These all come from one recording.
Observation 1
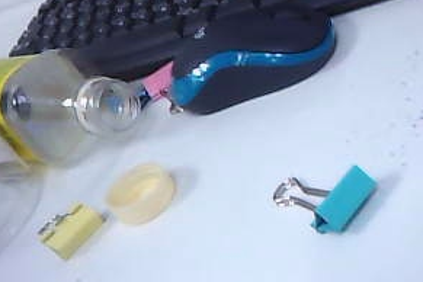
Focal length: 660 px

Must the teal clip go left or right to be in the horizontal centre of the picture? Left.
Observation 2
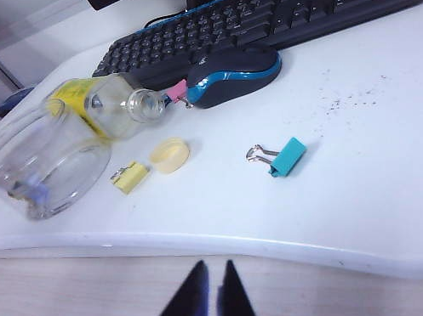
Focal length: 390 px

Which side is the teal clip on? Right.
